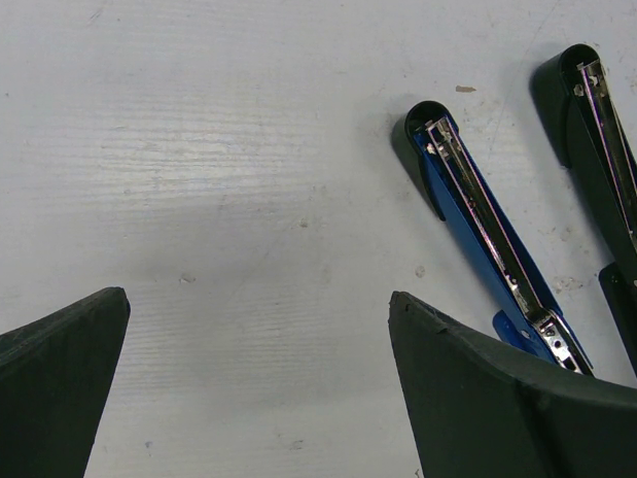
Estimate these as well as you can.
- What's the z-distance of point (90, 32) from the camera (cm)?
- about 21.7 centimetres
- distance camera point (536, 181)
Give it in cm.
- about 28.8 centimetres
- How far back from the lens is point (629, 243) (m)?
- about 0.279 metres
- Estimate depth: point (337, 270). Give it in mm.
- about 260 millimetres
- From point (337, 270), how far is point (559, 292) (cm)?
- about 14.8 centimetres
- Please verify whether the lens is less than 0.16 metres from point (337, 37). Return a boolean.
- false
